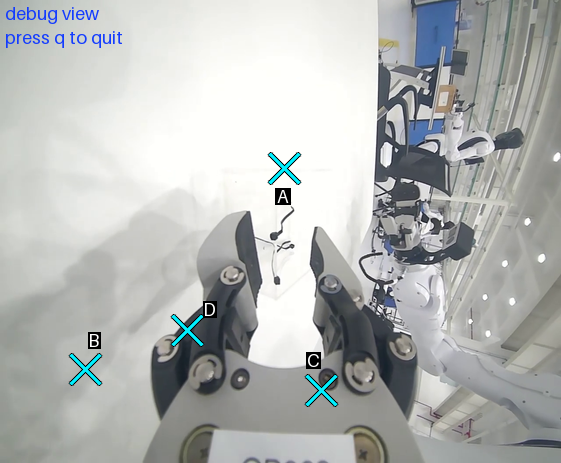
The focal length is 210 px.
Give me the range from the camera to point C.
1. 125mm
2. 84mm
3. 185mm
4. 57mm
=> 4
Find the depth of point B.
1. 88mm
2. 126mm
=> 1
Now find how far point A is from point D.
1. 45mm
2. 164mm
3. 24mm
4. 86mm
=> 2
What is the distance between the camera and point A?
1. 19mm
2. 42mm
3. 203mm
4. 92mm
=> 3
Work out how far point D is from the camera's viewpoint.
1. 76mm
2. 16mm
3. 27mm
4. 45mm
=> 1
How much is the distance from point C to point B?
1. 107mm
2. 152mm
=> 1
